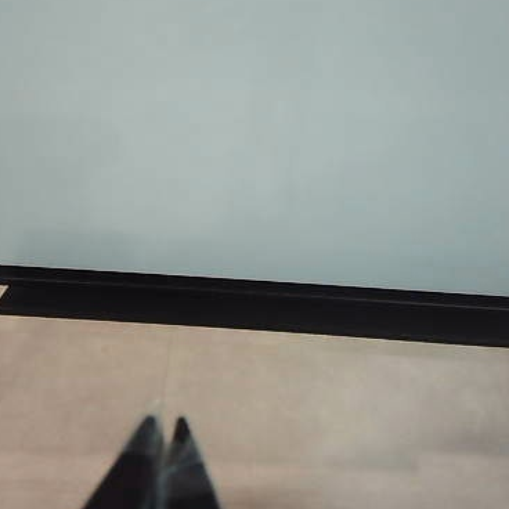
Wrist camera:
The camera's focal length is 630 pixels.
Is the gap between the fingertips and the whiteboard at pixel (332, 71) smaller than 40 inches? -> Yep
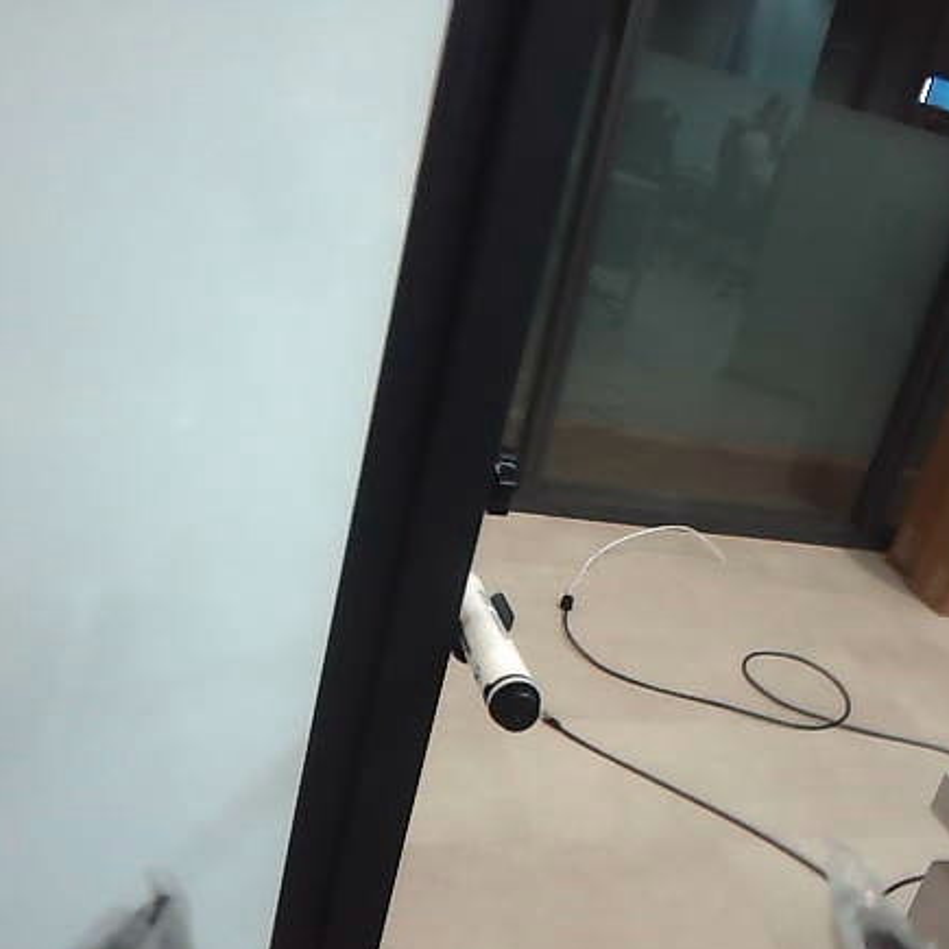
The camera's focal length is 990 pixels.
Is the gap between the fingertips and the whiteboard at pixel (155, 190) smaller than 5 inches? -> Nope
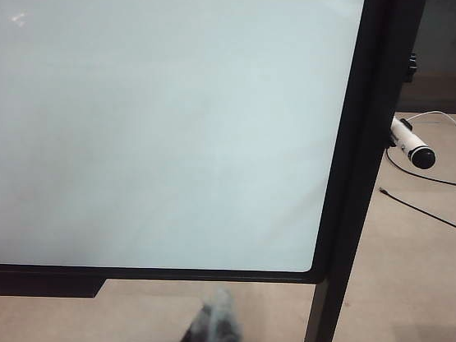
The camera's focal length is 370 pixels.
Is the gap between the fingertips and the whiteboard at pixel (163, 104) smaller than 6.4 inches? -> Nope
